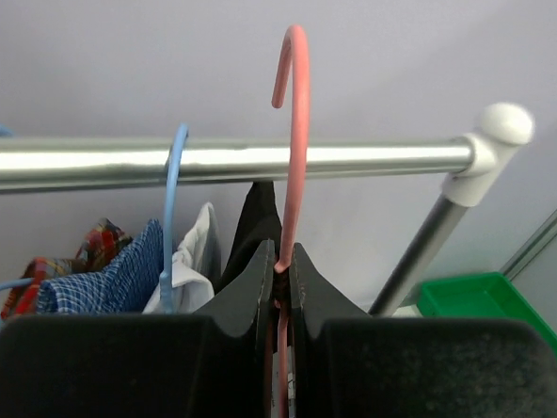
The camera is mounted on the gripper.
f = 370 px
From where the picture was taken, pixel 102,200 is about 40 cm away.
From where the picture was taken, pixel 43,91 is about 31 cm away.
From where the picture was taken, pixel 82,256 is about 30 cm away.
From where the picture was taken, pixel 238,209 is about 47 cm away.
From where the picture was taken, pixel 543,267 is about 82 cm away.
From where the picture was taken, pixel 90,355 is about 3 cm away.
